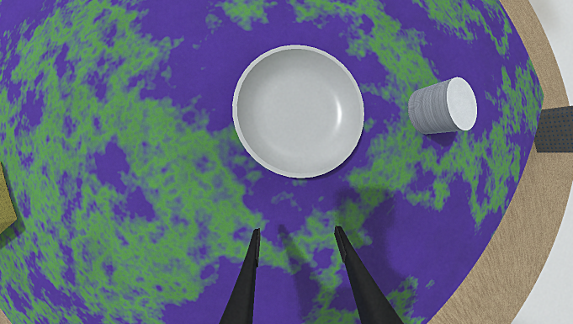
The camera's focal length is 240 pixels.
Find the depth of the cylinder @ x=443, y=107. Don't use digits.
One hundred forty-four millimetres
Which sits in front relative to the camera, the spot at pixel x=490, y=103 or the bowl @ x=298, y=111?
The bowl @ x=298, y=111
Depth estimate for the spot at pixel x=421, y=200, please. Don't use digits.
One hundred ninety-four millimetres
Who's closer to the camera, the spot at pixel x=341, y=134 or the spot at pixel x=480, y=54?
The spot at pixel x=341, y=134
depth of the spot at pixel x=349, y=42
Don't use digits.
One hundred seventy-five millimetres
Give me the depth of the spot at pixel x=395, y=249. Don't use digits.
One hundred ninety-two millimetres
